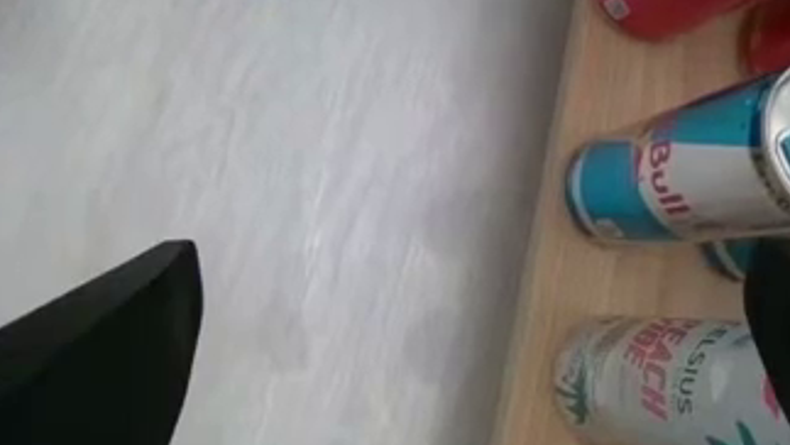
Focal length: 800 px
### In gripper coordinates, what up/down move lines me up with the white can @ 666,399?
Down: 11.0 centimetres.

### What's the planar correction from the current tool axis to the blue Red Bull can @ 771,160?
Right: 9.9 centimetres, down: 2.5 centimetres.

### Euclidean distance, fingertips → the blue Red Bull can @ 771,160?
Approximately 15.8 centimetres.

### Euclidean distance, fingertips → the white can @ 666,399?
Approximately 18.1 centimetres.

